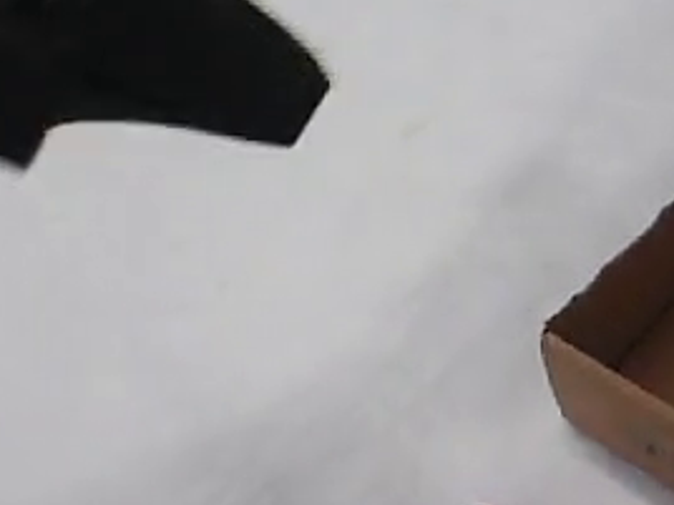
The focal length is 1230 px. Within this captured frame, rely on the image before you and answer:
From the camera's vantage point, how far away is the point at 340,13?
1.999 ft

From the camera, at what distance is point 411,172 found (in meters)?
0.53

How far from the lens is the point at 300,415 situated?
0.47 meters

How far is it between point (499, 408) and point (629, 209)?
0.334 ft

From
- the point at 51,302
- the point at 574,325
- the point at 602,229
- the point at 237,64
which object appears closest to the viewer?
the point at 237,64

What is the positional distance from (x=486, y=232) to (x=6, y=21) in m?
0.27

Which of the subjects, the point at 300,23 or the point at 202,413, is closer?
the point at 202,413

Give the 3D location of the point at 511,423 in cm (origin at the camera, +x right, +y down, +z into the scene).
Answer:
(6.3, 6.2, 43.8)

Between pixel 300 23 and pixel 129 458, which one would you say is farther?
pixel 300 23

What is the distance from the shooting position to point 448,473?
1.420ft

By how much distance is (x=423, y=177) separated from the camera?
52.6 centimetres

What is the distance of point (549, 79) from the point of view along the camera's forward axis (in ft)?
1.77

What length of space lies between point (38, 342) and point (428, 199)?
6.82 inches

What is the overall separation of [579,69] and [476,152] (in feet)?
0.20

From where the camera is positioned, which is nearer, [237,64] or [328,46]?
[237,64]

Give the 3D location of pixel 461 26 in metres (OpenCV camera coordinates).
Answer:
(0.059, -0.106, 0.578)

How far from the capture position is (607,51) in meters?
0.54

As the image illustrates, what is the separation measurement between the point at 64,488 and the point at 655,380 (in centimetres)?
22.7

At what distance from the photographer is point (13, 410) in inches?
20.23

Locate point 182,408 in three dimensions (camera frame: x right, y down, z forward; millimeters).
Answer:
(-60, 61, 489)

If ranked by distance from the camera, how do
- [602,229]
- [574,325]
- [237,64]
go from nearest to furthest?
[237,64]
[574,325]
[602,229]

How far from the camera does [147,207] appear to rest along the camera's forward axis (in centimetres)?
56.6
